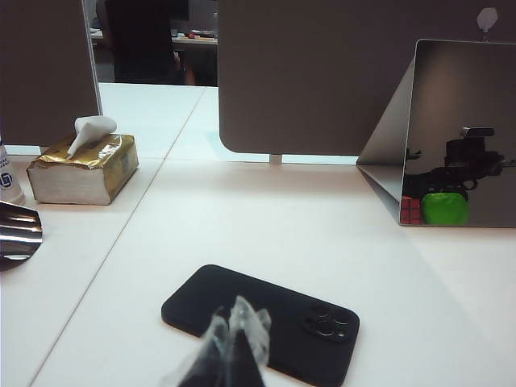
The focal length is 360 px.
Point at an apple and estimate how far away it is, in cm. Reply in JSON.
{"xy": [444, 208], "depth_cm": 48.2}
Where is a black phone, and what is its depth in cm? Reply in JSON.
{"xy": [289, 340], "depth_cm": 29.3}
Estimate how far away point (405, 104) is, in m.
0.496
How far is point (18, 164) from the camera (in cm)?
62.5
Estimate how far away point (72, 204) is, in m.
0.499
